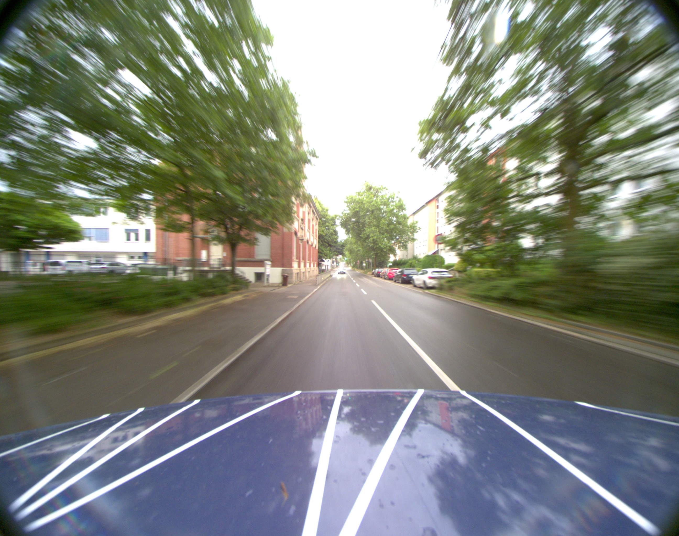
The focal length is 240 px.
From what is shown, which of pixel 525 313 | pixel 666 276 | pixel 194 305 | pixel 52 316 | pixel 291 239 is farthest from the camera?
pixel 291 239

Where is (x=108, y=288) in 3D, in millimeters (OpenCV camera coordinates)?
(-6716, 511, 6883)

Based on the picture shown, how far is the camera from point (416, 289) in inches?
673

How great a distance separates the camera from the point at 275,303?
11.2 meters

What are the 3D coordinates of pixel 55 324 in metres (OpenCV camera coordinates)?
(-5.83, 1.11, 4.87)

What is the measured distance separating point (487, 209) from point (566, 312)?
5543 millimetres

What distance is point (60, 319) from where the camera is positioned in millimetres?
5003

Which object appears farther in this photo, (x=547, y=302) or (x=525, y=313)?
(x=525, y=313)

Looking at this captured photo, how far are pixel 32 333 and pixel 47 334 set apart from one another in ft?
0.59

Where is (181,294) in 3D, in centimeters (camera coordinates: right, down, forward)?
(-574, 84, 859)

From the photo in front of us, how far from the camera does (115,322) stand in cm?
615

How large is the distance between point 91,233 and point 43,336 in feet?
123

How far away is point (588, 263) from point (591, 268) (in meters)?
0.16

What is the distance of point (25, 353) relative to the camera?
13.5ft

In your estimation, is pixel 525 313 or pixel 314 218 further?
pixel 314 218

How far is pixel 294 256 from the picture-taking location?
21397mm

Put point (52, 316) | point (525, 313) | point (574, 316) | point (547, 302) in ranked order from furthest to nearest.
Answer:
point (525, 313) > point (547, 302) > point (574, 316) > point (52, 316)

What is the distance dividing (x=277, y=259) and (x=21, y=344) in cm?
1671

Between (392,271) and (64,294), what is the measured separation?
26285mm

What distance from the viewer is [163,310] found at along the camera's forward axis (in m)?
7.46

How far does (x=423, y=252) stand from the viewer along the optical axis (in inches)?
2032

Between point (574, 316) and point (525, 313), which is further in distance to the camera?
point (525, 313)

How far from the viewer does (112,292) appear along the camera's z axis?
6.20 m
